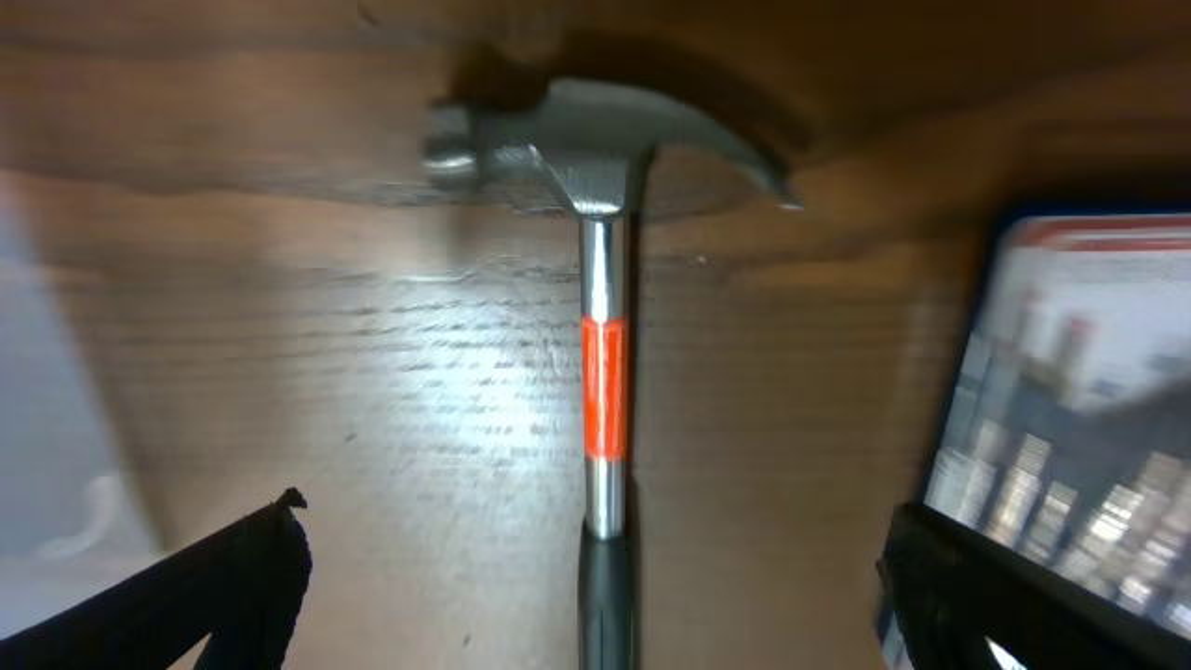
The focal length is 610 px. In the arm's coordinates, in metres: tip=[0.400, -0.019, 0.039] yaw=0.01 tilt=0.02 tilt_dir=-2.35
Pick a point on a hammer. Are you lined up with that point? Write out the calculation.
Hammer: at (596, 373)
Spot straight below the gripper: (593, 411)
Offset right in the picture ≈ 0.000 m
Offset up in the picture ≈ 0.009 m
Picture right, in the arm's axes = (cos(yaw), sin(yaw)) = (cos(0.01), sin(0.01)) = (1.000, 0.010)
Picture up, in the arm's axes = (-sin(yaw), cos(yaw)) = (-0.010, 1.000)
Move = offset right × picture right + offset up × picture up = 0.000 × (1.000, 0.010) + 0.009 × (-0.010, 1.000) = (0.000, 0.009) m
Target = tip + move = (0.400, -0.019) + (0.000, 0.009) = (0.400, -0.010) m
Length of the move = √(0.000² + 0.009²) = 0.009 m
Lined up (within 0.02 m)? 0.009 < 0.02, so yes
